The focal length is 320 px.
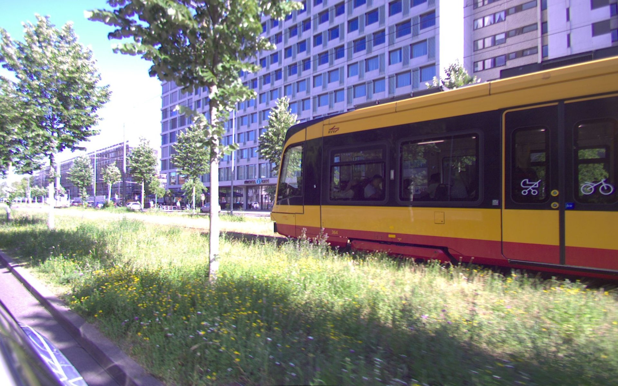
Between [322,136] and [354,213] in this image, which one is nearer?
[354,213]

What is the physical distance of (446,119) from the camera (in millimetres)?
5791

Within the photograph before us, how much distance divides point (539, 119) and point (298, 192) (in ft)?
16.6

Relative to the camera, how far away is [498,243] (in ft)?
17.0

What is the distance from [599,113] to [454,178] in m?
2.08

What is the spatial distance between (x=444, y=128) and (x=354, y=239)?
9.18 feet

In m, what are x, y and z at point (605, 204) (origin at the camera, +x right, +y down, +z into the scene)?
(4.11, 0.16, 4.38)

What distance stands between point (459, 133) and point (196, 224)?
14411mm

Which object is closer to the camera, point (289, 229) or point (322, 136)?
point (322, 136)

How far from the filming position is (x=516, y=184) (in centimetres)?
503

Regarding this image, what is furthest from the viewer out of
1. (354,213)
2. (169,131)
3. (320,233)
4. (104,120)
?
(169,131)

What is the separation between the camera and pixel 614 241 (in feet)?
14.1

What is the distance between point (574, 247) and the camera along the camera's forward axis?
4592 mm

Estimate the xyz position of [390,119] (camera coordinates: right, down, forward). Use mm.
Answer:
(1734, -1413, 6466)

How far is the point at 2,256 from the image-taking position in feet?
24.9

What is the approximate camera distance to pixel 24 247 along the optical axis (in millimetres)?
8207

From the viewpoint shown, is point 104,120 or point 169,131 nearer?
point 104,120

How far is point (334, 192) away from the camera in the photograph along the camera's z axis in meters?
7.36

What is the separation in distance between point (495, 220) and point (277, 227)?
507 cm

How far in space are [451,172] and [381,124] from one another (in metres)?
1.70

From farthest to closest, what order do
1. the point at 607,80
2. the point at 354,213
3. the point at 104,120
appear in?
the point at 104,120, the point at 354,213, the point at 607,80

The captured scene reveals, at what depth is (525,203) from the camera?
4947 millimetres

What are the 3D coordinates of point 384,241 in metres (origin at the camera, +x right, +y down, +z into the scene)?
(1.66, 0.99, 6.65)
